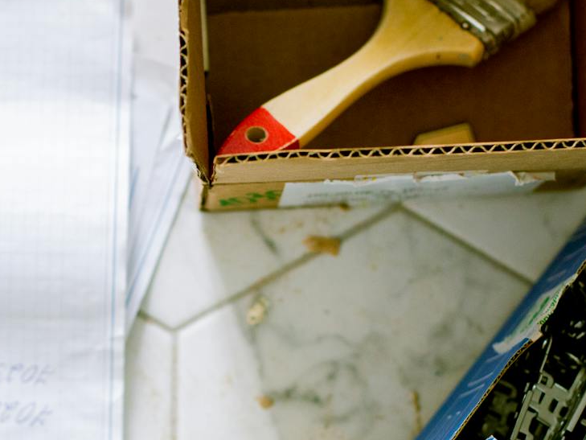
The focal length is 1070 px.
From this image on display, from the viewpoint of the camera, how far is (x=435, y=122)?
589 mm

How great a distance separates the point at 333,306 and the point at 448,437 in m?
0.14

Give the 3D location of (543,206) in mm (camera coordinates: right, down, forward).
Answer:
(141, -7, 627)

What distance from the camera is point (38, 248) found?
22.5 inches

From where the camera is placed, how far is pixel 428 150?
0.45 meters

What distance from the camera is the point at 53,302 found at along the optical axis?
57 cm

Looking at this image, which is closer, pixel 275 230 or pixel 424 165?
pixel 424 165

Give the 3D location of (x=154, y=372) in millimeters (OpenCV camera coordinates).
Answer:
(-77, 85, 584)

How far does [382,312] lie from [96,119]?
0.63ft

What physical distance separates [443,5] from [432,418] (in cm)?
22

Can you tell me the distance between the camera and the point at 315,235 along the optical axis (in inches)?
23.9

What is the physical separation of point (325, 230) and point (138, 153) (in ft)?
0.37

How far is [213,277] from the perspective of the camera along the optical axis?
60cm

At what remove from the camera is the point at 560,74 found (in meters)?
0.60

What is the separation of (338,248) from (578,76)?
0.16 m

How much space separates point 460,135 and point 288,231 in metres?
0.11

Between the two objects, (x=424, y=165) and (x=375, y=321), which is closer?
(x=424, y=165)

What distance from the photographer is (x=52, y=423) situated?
57 centimetres

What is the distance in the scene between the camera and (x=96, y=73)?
0.59 metres

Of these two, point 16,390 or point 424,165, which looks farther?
point 16,390

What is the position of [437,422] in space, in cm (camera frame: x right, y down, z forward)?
(7, 11, 56)
